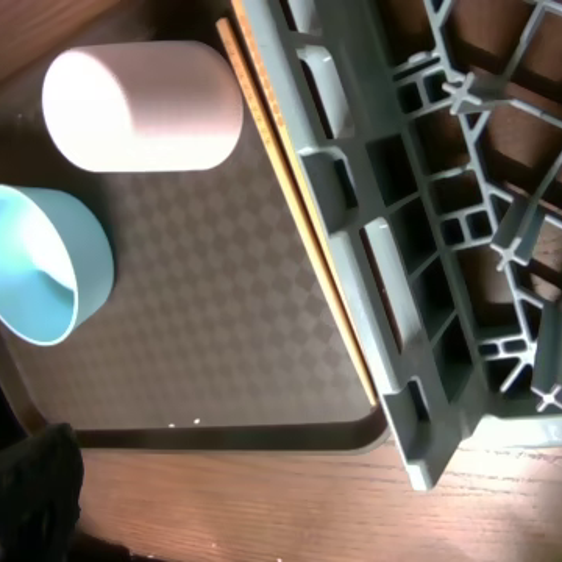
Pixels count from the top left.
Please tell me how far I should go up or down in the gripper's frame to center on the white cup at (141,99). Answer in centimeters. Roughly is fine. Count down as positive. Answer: -5
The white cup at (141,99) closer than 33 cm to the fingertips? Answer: yep
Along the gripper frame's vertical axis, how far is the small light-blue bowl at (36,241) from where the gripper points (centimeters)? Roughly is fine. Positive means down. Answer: 7
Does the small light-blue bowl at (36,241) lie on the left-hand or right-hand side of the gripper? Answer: left
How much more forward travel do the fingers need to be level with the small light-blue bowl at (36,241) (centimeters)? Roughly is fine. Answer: 31
